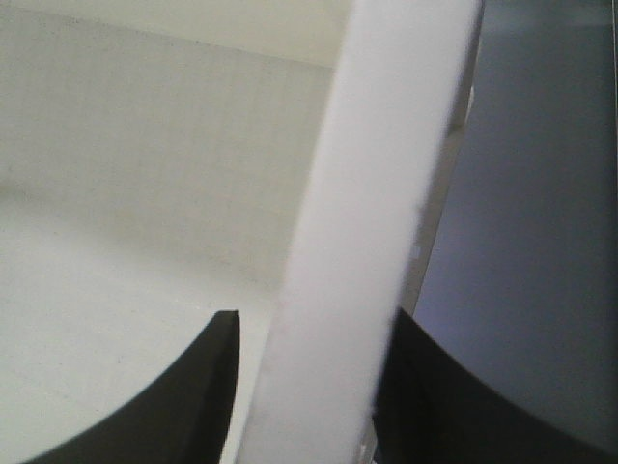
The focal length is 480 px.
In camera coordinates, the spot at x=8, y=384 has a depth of 0.32 m.
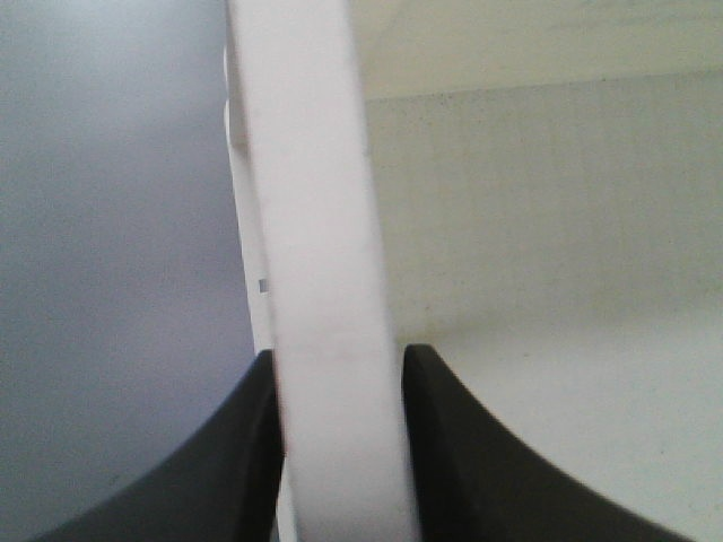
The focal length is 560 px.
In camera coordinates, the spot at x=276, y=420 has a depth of 0.09 m.
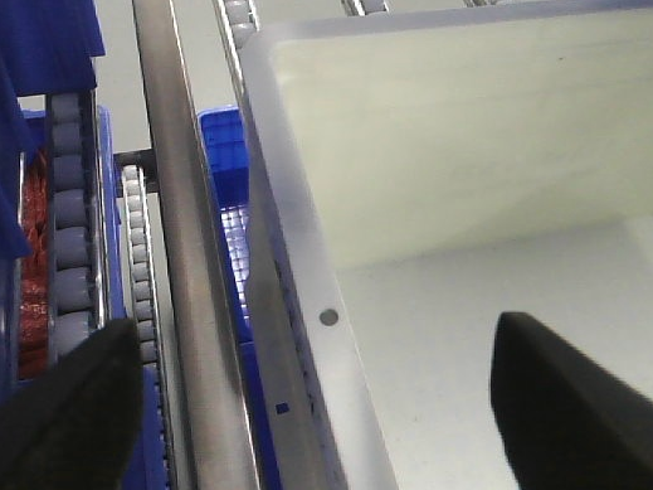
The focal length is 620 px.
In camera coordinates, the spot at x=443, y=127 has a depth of 0.34 m.
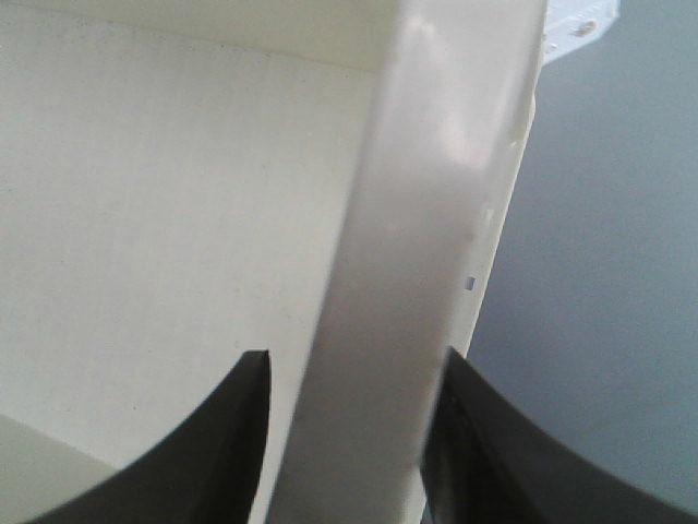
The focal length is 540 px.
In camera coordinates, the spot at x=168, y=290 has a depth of 0.32 m.
